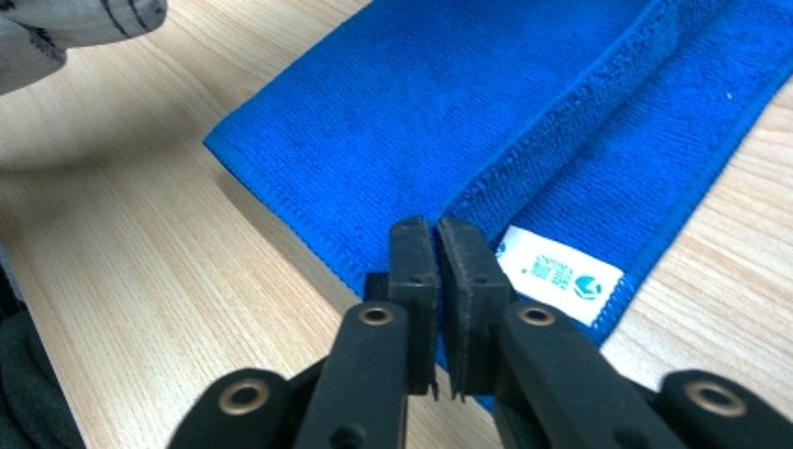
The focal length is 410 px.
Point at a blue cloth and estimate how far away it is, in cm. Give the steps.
Pixel: (449, 111)
Edge pixels: (230, 171), (717, 171)
Apparent size = 717 - 230 = 487 px
Physical size ~ 17.7 cm
Distance = focal length * physical size / apparent size = 410 * 17.7 / 487 = 14.9 cm
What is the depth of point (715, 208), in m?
0.128
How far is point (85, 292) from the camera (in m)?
0.167
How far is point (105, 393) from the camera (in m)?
0.144
